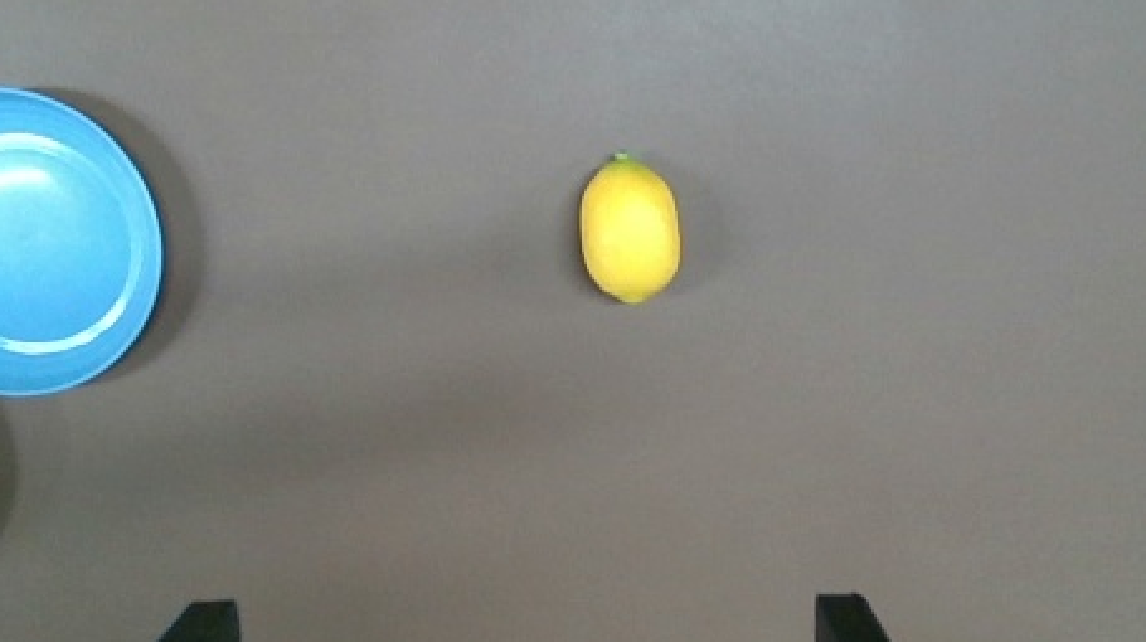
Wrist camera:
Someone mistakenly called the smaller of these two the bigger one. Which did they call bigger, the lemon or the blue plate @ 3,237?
The lemon.
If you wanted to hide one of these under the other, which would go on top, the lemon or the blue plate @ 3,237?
The blue plate.
